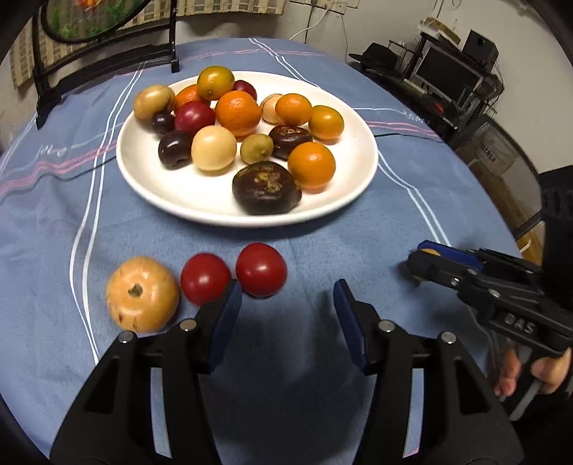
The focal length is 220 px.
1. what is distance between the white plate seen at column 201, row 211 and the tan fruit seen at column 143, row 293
5.7 centimetres.
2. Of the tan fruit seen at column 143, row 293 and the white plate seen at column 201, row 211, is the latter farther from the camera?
Yes.
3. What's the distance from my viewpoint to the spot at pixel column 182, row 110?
16.2 centimetres.
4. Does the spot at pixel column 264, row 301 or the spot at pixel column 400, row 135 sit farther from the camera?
The spot at pixel column 400, row 135.
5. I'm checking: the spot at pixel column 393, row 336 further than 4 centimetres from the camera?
Yes.
